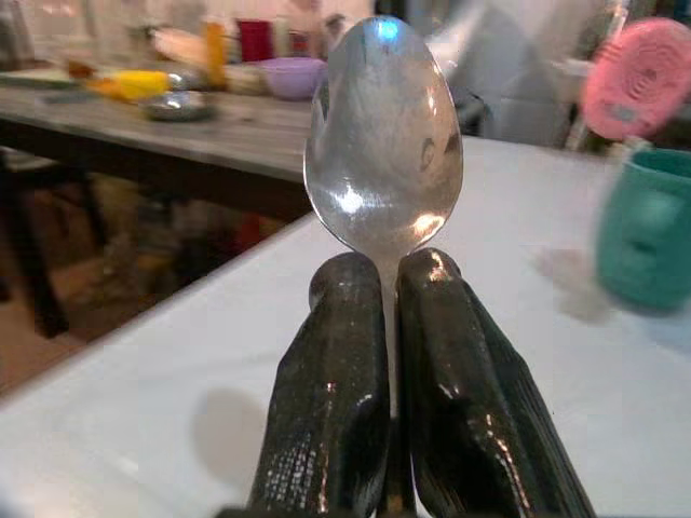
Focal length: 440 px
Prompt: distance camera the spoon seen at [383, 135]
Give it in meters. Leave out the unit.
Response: 0.115

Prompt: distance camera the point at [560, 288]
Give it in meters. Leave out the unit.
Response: 0.306

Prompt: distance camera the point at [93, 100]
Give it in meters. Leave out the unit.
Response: 0.904

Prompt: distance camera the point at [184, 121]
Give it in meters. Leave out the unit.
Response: 0.797

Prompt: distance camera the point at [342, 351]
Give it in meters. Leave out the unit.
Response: 0.063

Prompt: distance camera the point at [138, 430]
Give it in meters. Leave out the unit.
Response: 0.181

